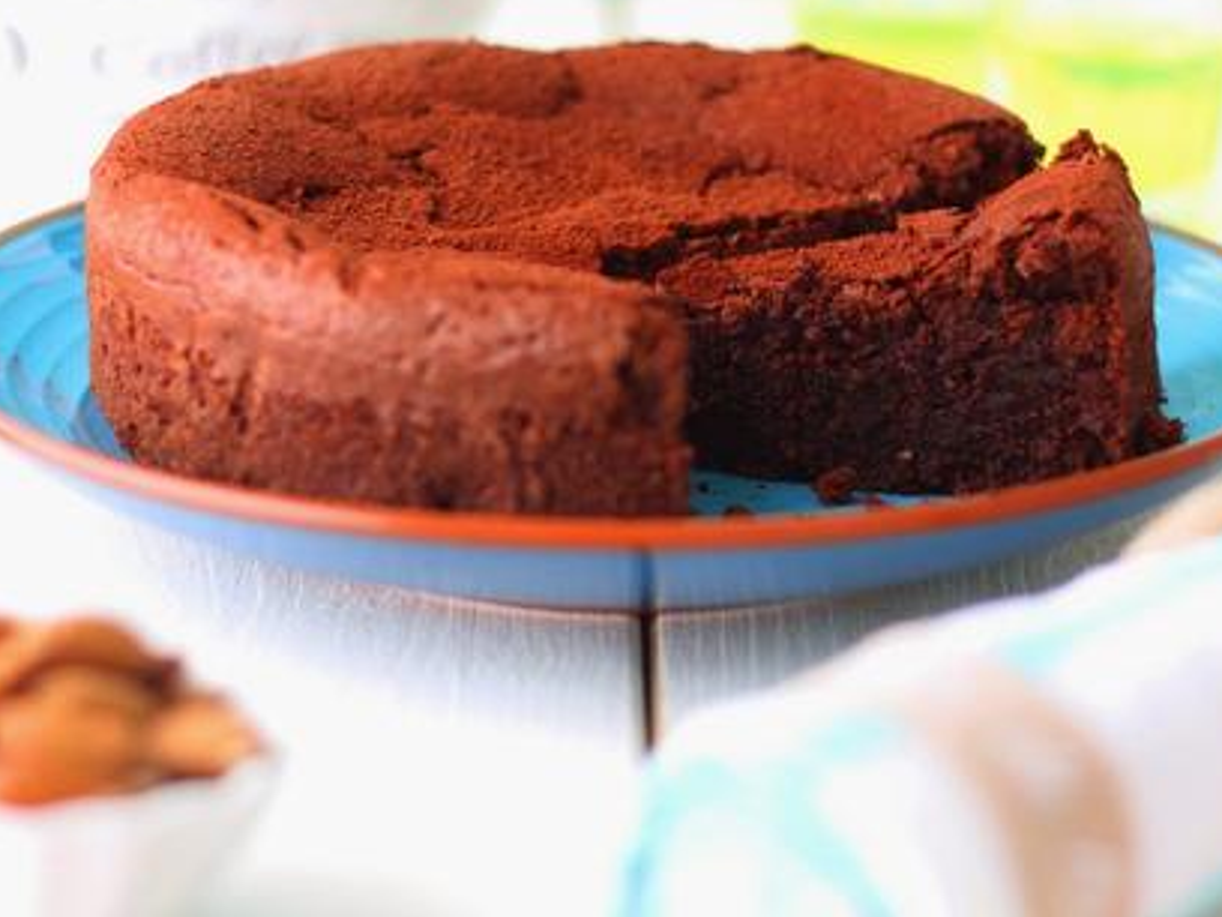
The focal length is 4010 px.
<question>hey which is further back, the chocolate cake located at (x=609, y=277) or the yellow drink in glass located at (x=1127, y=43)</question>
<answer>yellow drink in glass</answer>
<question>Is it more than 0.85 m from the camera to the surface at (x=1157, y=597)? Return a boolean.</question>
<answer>false</answer>
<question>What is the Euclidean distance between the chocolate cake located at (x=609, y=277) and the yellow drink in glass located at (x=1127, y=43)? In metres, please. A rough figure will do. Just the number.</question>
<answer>0.18</answer>
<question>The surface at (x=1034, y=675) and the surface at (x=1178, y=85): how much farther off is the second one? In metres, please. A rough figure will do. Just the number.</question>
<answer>0.27</answer>
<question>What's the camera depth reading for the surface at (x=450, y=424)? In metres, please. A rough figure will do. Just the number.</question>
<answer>0.62</answer>
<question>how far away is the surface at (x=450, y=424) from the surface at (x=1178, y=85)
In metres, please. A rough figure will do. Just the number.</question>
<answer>0.25</answer>
